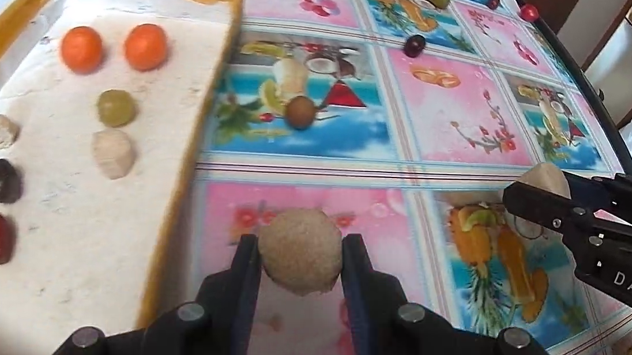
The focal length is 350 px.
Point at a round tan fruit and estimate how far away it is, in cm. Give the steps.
Location: (300, 257)
Edges: (295, 207), (295, 294)
Apparent size = 294 - 207 = 87 px
True size ≈ 3.0 cm
Depth = focal length · true size / apparent size = 350 · 3.0 / 87 = 12.1 cm
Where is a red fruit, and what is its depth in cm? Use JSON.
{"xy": [528, 12], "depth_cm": 45.1}
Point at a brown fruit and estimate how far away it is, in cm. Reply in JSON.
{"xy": [300, 111], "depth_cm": 22.4}
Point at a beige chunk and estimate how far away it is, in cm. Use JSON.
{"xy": [548, 180], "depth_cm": 16.2}
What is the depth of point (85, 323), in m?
0.14
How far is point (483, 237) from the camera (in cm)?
21.2
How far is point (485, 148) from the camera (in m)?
0.26
